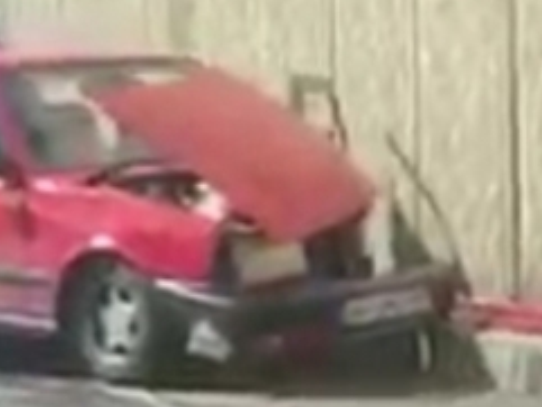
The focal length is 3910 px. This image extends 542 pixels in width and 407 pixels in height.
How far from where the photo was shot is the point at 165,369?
16.1 m

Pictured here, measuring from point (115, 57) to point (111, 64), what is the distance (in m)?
0.16

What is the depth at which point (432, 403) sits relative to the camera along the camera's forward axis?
15659mm

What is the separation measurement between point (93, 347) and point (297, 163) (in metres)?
1.19

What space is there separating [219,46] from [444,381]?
493 cm

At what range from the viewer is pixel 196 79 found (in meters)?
17.5

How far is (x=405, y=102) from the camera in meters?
18.4

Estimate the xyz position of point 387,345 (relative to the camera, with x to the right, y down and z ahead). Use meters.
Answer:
(0.50, 0.60, 16.63)

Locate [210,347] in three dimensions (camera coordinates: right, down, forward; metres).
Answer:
(-0.25, 0.59, 15.98)

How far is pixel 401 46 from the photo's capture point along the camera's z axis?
726 inches

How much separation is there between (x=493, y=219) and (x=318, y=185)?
1.21 metres

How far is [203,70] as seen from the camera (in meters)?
17.7

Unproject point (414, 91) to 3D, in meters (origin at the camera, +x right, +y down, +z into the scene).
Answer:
(0.67, -0.52, 18.26)

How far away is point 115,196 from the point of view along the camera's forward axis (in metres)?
16.2

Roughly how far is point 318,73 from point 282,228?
354 cm

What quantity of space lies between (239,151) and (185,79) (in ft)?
3.07

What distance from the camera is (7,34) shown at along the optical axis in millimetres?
24042

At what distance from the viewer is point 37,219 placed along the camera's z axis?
16.4m
